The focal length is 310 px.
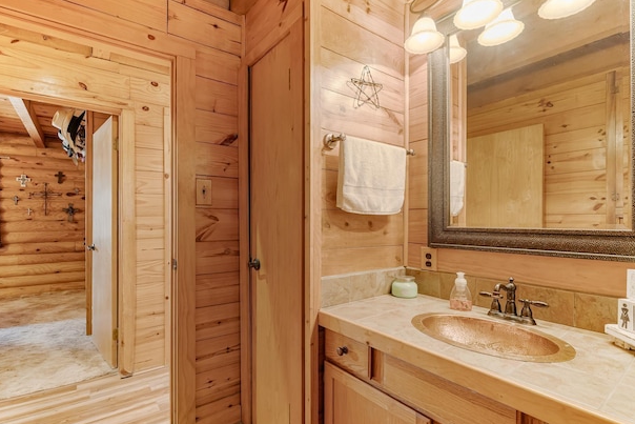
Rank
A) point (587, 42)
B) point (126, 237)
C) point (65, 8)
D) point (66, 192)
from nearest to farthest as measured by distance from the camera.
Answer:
point (587, 42) → point (65, 8) → point (126, 237) → point (66, 192)

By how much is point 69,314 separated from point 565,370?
5.11 meters

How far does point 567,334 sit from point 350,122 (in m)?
1.13

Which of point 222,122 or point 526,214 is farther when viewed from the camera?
point 222,122

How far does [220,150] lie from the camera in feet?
5.86

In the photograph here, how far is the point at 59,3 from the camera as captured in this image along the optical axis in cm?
135

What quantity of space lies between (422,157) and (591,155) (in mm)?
657

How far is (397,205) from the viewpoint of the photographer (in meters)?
1.54

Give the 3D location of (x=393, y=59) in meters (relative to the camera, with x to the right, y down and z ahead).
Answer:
(0.39, -0.79, 1.64)

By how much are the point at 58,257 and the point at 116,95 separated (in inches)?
178

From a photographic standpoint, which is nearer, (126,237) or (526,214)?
(526,214)

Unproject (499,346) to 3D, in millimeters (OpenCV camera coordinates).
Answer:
(646, 477, 1122)

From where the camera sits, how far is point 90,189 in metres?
3.12

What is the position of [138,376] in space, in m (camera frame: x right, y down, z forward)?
(-1.38, 1.26, 2.40)

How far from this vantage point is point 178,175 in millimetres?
1642

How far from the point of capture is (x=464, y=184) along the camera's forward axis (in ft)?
4.82

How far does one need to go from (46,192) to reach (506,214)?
670 cm

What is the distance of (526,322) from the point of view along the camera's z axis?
1135 millimetres

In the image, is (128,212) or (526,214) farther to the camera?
(128,212)

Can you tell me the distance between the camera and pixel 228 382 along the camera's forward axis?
1.81 metres

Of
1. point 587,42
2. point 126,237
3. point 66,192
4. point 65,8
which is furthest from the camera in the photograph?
point 66,192

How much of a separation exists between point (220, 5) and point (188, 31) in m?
0.37

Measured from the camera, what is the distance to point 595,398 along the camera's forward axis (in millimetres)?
669
